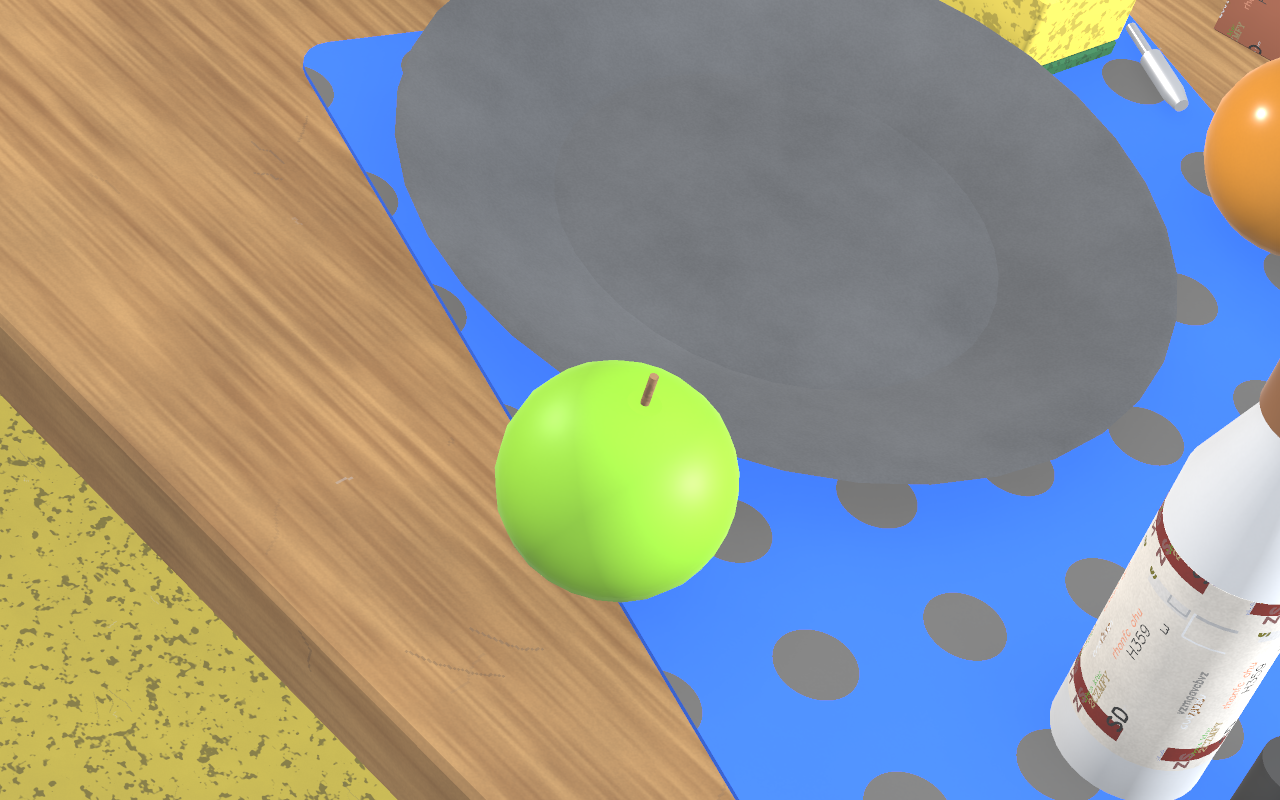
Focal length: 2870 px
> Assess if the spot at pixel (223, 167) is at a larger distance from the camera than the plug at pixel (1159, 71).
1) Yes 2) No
2
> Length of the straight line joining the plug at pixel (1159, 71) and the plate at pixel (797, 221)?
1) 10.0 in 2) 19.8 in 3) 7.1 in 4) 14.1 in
3
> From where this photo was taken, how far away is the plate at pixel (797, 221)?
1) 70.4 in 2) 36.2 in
2
